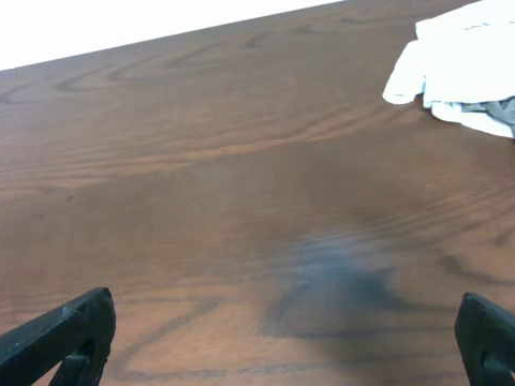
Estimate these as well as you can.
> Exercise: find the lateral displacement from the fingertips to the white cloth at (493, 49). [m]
Right 0.235m
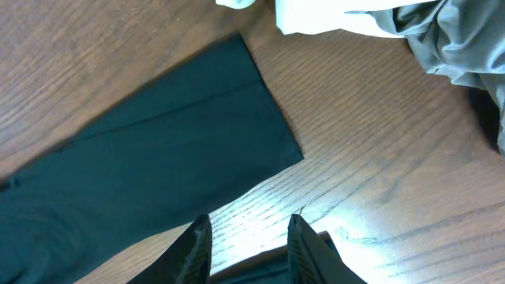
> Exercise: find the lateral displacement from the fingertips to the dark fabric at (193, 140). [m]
Left 0.055m
